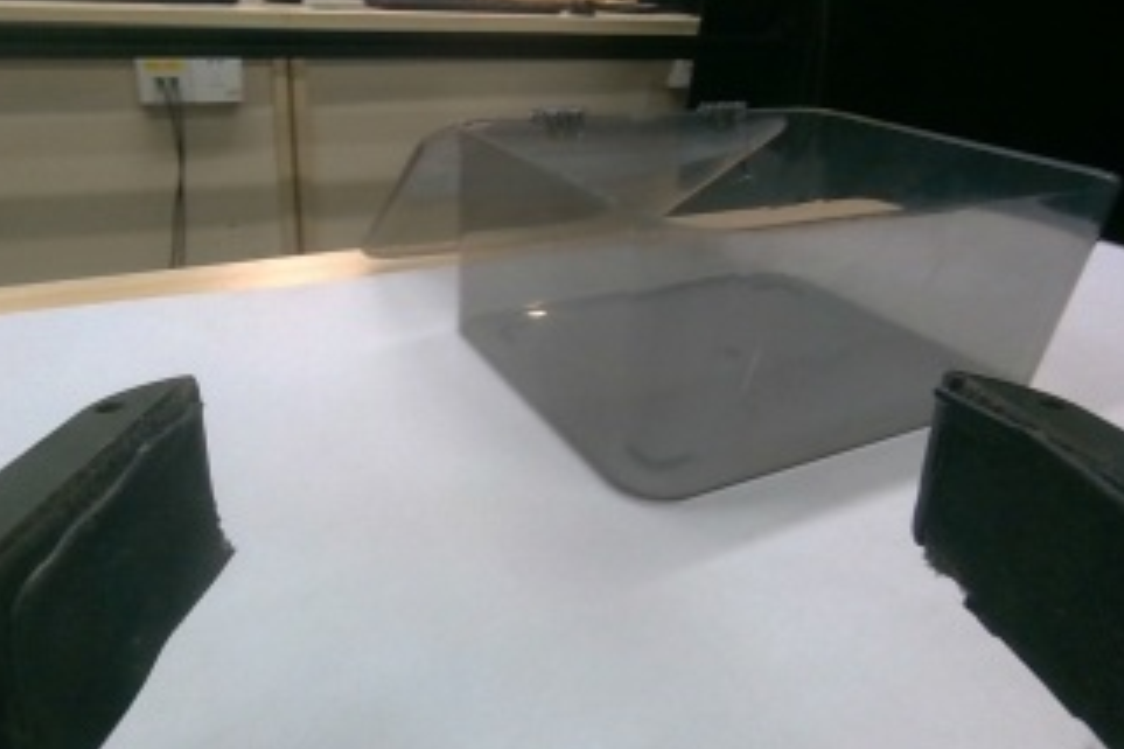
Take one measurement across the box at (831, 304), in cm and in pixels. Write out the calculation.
Actual size ≈ 25.5 cm
Edges: (460, 304), (1066, 304)
Apparent size = 1066 - 460 = 606 px
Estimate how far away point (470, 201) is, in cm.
32.8
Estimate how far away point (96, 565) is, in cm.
6.8
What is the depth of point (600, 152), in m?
0.383
